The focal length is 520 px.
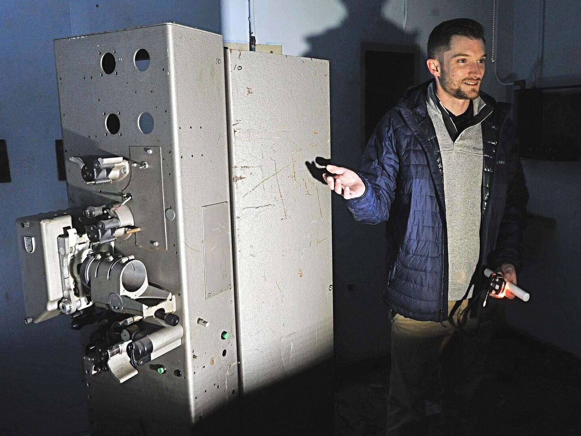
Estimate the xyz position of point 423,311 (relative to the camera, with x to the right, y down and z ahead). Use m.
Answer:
(0.46, 0.32, 1.81)

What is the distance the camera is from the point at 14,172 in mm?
2128

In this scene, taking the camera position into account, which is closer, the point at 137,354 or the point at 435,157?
the point at 137,354

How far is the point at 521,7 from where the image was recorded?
2.97 metres

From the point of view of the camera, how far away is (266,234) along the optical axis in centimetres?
171

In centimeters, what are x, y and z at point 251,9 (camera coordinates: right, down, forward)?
(-17, -93, 233)

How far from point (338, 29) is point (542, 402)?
2.08 meters

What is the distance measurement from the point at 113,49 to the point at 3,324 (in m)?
1.39

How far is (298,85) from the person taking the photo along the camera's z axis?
1759 mm

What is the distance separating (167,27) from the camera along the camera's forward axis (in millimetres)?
1327

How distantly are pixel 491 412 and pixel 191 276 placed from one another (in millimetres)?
1803

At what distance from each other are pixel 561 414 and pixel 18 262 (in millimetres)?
2544

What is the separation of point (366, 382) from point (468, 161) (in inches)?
59.5

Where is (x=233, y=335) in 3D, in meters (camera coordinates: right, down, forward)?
(-0.18, 0.38, 1.68)

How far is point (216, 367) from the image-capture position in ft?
5.28

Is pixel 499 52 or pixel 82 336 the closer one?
pixel 82 336

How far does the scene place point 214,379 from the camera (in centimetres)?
160

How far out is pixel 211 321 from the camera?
1574mm

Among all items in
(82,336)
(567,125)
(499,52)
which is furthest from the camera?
(499,52)

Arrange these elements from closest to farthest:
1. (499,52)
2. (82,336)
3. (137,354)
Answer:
(137,354) < (82,336) < (499,52)

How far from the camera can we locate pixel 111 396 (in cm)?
168

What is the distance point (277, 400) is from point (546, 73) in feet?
7.37
